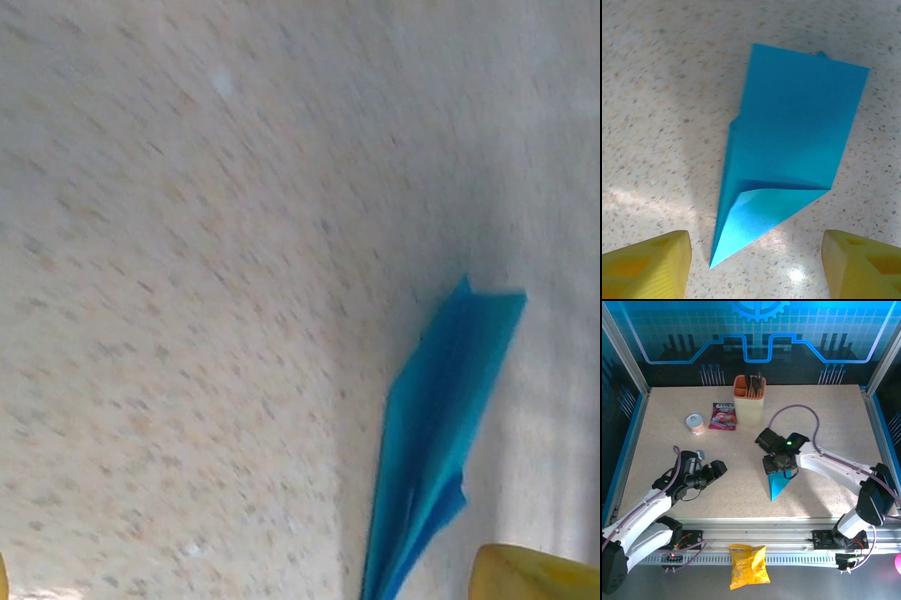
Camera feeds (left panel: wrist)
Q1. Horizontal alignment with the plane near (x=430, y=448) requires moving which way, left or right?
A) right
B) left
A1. A

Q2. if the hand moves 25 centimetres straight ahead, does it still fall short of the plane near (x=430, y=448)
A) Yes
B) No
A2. B

